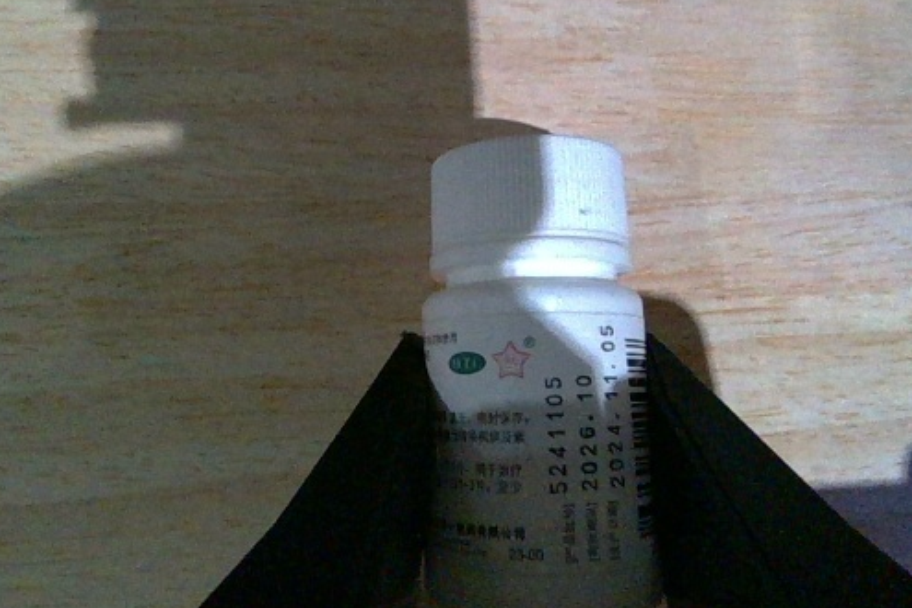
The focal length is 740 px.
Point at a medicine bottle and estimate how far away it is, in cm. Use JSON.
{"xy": [531, 304], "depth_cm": 8.5}
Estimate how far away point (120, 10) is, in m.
0.122
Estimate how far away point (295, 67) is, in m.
0.122
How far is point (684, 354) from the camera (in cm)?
11.5
